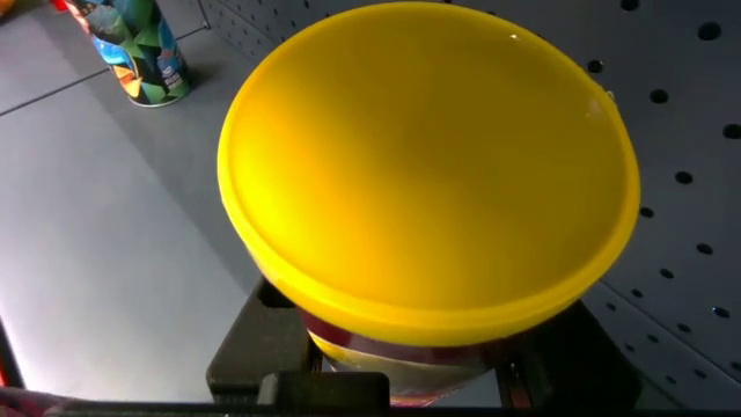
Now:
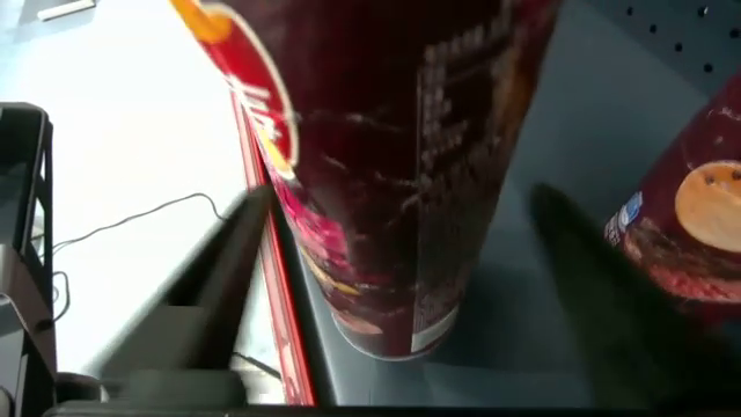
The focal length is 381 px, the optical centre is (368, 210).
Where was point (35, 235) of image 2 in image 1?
out of view
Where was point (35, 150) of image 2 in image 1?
out of view
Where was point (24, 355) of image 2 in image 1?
out of view
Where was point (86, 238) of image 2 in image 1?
out of view
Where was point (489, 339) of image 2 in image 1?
out of view
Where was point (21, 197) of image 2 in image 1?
out of view
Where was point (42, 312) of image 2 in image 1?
out of view
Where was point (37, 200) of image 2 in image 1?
out of view
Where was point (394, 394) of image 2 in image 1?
out of view
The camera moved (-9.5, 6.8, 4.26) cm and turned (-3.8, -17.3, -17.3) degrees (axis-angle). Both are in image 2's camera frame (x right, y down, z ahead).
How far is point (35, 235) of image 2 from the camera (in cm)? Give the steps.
Same point in image 1: out of view, so can't triangulate
Estimated depth ≈ 38.4 cm
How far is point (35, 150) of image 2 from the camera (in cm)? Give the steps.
Same point in image 1: out of view, so can't triangulate
Estimated depth ≈ 42.4 cm
